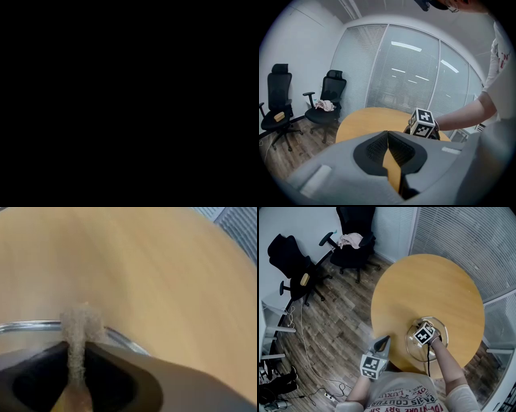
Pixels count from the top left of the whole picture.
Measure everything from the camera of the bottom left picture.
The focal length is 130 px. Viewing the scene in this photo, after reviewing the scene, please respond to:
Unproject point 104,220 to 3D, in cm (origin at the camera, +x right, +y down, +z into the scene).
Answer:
(-3.6, -17.1, 22.5)

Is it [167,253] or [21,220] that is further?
[167,253]

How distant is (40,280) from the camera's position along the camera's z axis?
5.76 inches

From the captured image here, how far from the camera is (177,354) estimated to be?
199 mm

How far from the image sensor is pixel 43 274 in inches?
5.90

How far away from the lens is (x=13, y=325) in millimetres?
116

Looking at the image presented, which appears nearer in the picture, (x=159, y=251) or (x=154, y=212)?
(x=159, y=251)

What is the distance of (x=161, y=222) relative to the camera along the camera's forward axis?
0.294 meters

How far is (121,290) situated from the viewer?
0.192 metres

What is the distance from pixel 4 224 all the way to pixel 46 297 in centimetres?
17.4

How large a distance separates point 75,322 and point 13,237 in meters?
0.187

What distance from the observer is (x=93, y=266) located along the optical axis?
0.184 meters

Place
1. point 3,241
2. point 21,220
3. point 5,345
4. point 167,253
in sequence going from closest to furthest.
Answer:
point 5,345 → point 3,241 → point 21,220 → point 167,253

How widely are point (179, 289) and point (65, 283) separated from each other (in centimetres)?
18.5

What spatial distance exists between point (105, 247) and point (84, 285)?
0.080 meters

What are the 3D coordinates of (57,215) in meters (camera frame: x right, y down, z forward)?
(-0.123, -0.175, 0.186)

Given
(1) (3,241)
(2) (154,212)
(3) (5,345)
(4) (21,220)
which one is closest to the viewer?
(3) (5,345)

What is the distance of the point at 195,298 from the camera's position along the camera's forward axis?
248 mm

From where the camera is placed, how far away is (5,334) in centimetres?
11.2

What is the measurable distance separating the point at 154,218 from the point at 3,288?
34.7 centimetres

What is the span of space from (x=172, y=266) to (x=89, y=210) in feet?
0.657

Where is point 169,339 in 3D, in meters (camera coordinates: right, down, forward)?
(0.058, 0.042, 0.201)

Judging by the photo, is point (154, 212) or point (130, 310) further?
point (154, 212)
